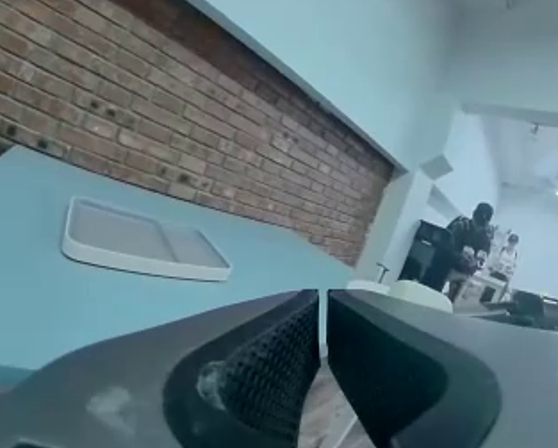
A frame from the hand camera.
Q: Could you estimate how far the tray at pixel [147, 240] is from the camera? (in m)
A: 0.55
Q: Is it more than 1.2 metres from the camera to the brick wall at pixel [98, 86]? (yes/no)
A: no
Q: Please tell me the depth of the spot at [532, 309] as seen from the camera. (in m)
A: 0.23
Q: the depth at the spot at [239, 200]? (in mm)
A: 1262
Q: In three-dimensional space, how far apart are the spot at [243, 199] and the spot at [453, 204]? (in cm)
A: 271
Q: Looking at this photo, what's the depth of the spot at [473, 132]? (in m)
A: 2.67
